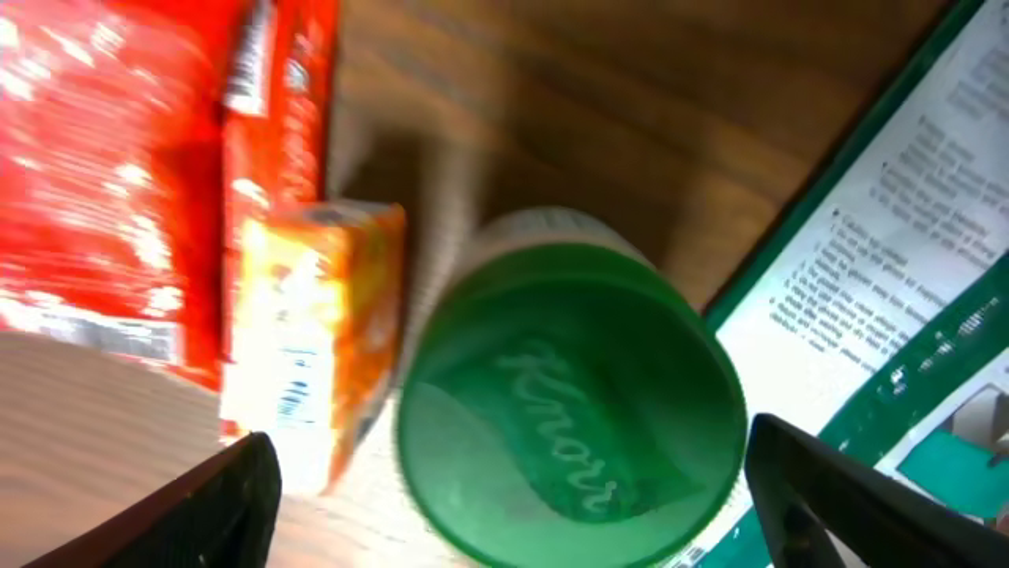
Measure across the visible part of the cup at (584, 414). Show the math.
Physical span ≈ 6.4 cm
Endpoints: (424, 331), (730, 491)
Apparent span = sqrt((730 - 424)^2 + (491 - 331)^2) = 345 px
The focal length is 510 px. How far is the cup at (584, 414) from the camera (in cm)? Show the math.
Depth = focal length * physical span / apparent span = 510 * 6.4 / 345 = 9.5 cm
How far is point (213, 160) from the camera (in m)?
0.154
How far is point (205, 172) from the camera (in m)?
0.152
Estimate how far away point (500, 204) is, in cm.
16.6
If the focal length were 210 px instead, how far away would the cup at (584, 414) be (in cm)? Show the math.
Depth = focal length * physical span / apparent span = 210 * 6.4 / 345 = 3.9 cm
